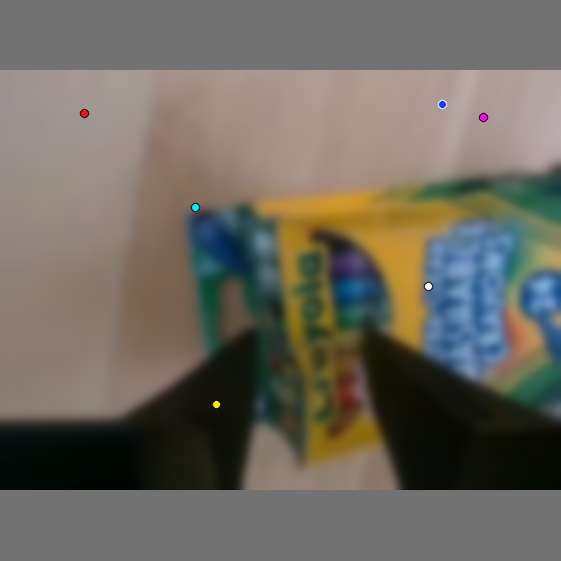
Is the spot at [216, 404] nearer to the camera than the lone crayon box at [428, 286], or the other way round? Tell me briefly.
Closer: the spot at [216, 404]
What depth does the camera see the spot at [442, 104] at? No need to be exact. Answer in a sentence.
The camera is 12 cm from the spot at [442, 104].
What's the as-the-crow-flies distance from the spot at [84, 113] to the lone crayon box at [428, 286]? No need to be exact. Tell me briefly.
Somewhere around 10 cm.
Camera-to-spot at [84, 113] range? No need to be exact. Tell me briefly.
Looks like 9 cm.
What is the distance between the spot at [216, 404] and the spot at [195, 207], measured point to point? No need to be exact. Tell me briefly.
About 6 cm.
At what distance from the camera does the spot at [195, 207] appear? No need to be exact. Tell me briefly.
About 11 cm.
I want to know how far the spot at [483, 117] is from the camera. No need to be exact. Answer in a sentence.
The spot at [483, 117] sits about 12 cm away.
